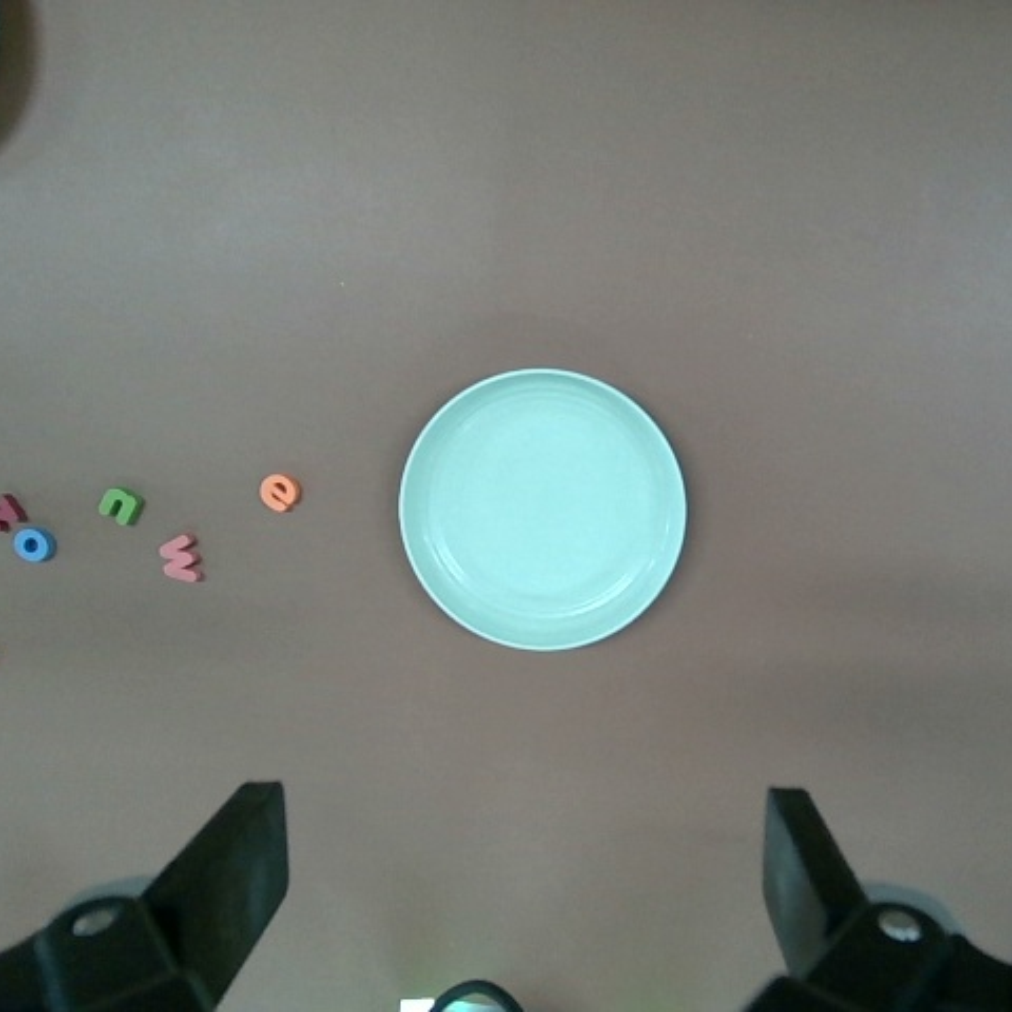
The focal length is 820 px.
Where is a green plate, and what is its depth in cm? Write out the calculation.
Position in the image: (542, 509)
Opposite edges: (399, 510), (686, 510)
Size in the image = 686 - 399 = 287 px
Actual size ≈ 19.9 cm
Depth = focal length × actual size / size in the image = 820 × 19.9 / 287 = 56.9 cm
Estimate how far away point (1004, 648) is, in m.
0.597
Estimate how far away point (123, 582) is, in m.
0.612
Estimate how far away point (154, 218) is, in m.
0.560
